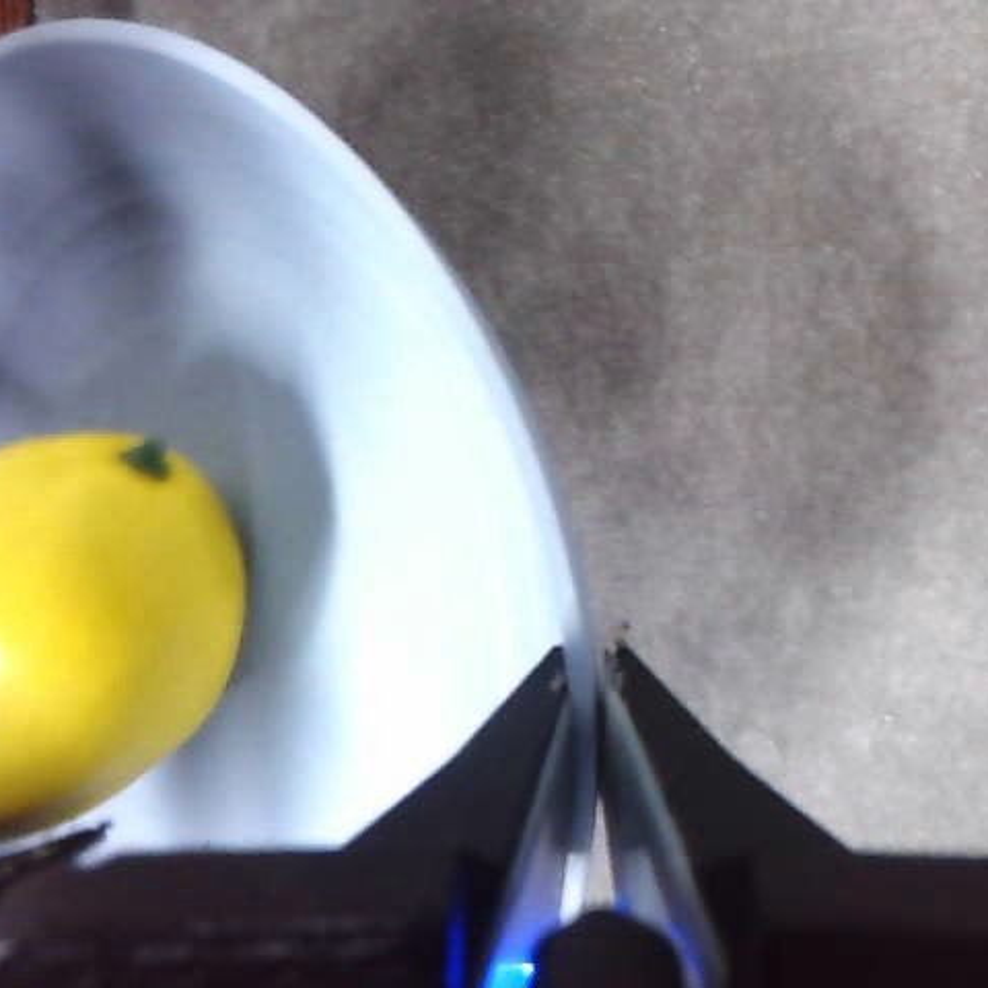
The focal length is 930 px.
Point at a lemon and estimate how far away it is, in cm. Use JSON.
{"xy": [56, 620], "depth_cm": 14.9}
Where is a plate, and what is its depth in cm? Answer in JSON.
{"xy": [387, 515], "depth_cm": 16.6}
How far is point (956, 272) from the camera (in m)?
0.182
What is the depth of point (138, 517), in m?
0.166
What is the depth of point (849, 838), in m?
0.202
